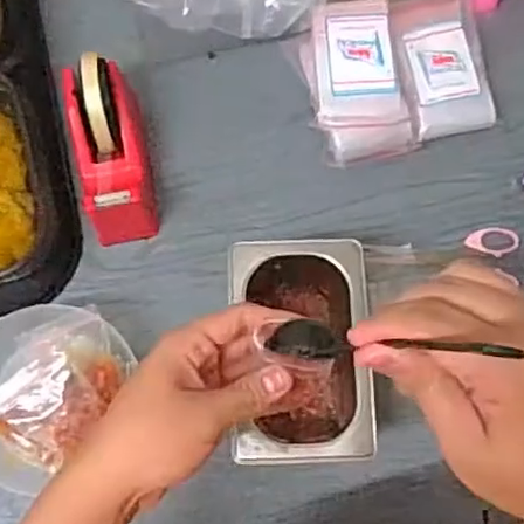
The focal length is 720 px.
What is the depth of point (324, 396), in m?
0.561
